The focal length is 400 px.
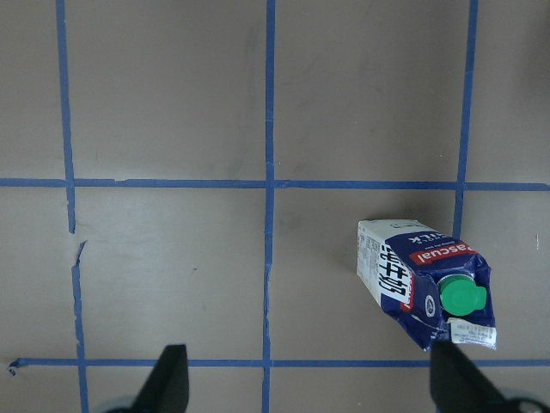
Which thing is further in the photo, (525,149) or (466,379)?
(525,149)

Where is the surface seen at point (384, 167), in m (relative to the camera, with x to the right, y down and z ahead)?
(0.131, -0.048, 0.487)

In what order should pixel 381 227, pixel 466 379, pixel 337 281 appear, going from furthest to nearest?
1. pixel 337 281
2. pixel 381 227
3. pixel 466 379

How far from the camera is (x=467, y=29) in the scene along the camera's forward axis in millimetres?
463

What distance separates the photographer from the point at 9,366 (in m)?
0.52

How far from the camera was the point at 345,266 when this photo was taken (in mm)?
507

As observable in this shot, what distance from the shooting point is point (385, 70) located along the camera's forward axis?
0.47m

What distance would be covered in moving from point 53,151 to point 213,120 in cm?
19.6

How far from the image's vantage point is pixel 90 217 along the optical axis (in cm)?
49.2

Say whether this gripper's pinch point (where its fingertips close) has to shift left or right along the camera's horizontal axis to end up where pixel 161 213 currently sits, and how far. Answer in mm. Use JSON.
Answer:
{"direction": "left", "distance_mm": 154}

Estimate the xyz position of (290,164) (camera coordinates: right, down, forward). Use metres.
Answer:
(0.017, -0.051, 0.485)

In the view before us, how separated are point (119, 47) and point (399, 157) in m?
0.35

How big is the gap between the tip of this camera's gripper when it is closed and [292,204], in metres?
0.34

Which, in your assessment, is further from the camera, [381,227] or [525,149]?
[525,149]

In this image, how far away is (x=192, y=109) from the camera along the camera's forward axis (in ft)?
1.55

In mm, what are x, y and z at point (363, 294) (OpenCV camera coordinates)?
(111, 113, 513)

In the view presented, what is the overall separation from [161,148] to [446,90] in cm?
34.5

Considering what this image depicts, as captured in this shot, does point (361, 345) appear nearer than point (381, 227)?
No

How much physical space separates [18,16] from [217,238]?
0.34m

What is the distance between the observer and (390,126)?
479 mm

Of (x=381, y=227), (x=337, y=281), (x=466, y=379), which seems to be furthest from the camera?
(x=337, y=281)

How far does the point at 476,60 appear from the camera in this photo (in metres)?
0.47

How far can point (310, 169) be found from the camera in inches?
19.15

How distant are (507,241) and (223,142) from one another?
1.237 ft

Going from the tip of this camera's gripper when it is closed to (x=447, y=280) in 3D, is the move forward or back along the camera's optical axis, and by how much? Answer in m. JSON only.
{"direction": "forward", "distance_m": 0.158}

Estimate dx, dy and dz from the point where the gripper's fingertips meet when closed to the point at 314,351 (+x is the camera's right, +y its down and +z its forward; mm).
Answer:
(37, 132, 364)

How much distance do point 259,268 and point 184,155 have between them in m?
0.17
